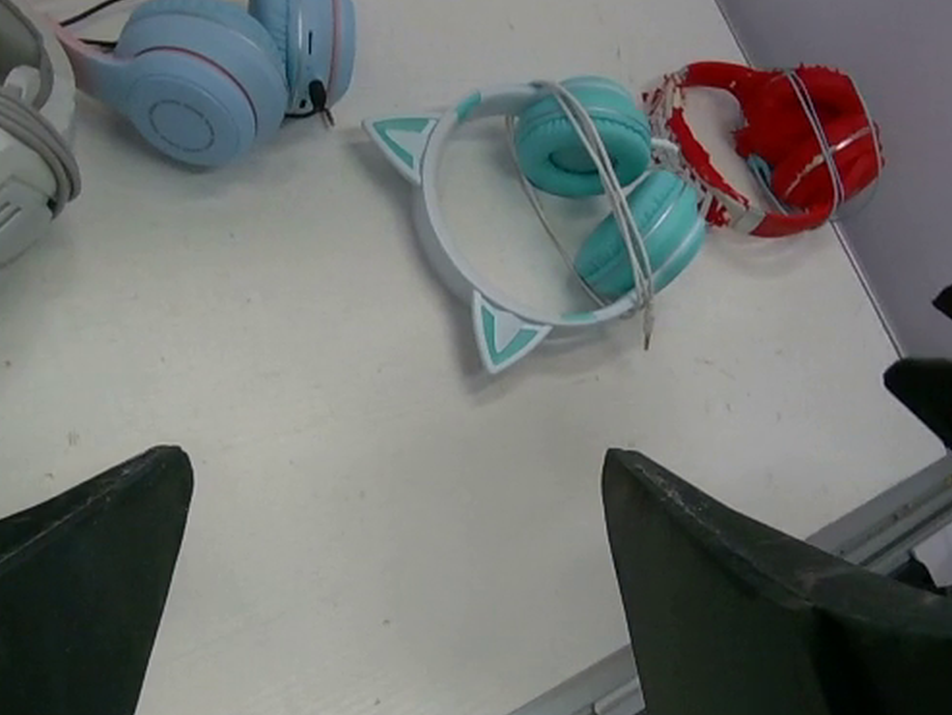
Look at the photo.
Operator check: the headphones at column 636, row 234 left or right of TCP?
(A) right (B) left
(A) right
distance camera the headphones at column 636, row 234
(A) 86 centimetres (B) 301 centimetres (C) 46 centimetres (D) 161 centimetres
(C) 46 centimetres
